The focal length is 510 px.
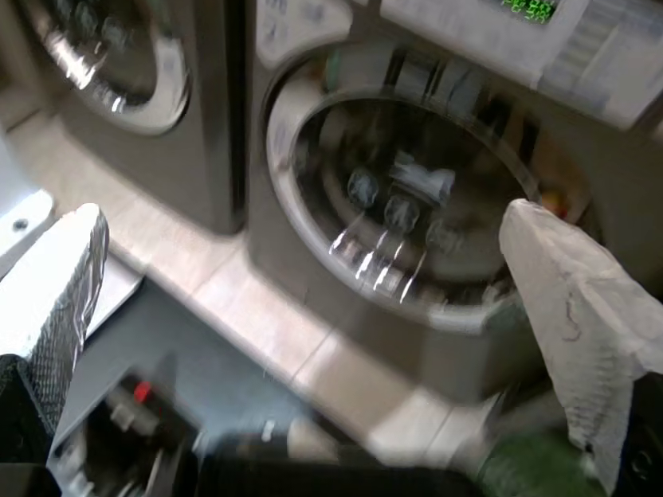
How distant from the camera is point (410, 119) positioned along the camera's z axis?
0.707 metres

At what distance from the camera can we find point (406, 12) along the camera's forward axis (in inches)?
22.59

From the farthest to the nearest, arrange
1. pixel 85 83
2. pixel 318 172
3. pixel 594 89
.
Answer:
pixel 85 83 > pixel 318 172 > pixel 594 89

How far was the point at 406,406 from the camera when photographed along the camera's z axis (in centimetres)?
126.2

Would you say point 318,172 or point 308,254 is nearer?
point 318,172

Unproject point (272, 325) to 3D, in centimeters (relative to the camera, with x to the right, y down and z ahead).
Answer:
(-15.4, 19.6, 131.0)

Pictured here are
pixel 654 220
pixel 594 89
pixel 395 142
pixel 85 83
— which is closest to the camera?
pixel 594 89

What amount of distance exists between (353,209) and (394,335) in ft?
1.200

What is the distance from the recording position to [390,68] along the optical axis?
65.0 centimetres

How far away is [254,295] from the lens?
1.343 m

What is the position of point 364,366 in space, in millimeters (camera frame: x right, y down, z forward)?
(77, 291, 1294)

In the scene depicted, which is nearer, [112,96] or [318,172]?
[318,172]

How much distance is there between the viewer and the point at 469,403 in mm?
1247

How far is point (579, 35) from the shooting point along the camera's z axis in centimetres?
49.9

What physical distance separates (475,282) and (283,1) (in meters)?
0.534

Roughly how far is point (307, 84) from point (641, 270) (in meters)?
0.498

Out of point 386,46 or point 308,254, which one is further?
point 308,254

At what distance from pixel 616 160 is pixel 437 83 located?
20.9cm

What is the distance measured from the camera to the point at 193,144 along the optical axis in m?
1.097

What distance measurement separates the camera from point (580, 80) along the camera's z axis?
1.745 feet

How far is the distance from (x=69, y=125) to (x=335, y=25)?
3.677 ft

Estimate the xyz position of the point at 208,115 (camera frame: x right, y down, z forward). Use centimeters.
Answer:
(-24.7, -26.7, 100.1)

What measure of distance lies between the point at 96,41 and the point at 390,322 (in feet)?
2.825
